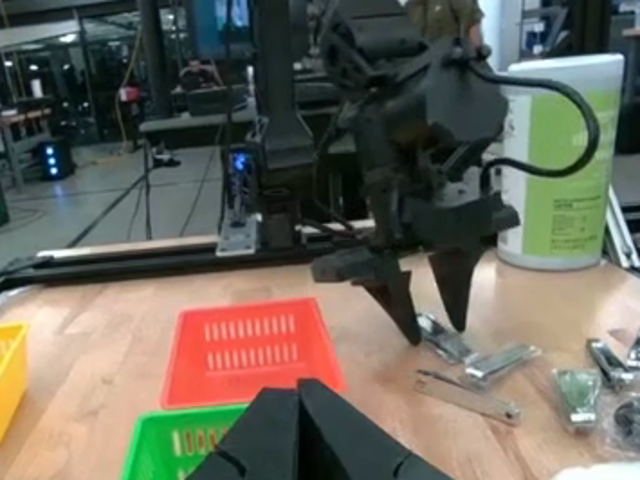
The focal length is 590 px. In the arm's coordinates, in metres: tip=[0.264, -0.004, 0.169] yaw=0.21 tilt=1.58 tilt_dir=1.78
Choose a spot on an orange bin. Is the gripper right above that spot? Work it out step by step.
Orange bin: pixel (253, 347)
Where the gripper would land: below the image
Offset right in the image ≈ -0.016 m
Offset up in the image ≈ 0.351 m
Image right, in the arm's axes = (cos(yaw), sin(yaw)) = (cos(0.21), sin(0.21)) = (0.978, 0.208)
Image up, in the arm's axes = (-sin(yaw), cos(yaw)) = (-0.208, 0.978)
Move = offset right × image right + offset up × image up = -0.016 × (0.978, 0.208) + 0.351 × (-0.208, 0.978) = (-0.089, 0.340) m
New position = tip + move = (0.264, -0.004) + (-0.089, 0.340) = (0.175, 0.336) m
Distance to move = √((-0.089)² + 0.340²) = 0.351 m
Lined up (within 0.02 m)? 0.351 ≥ 0.02, so no
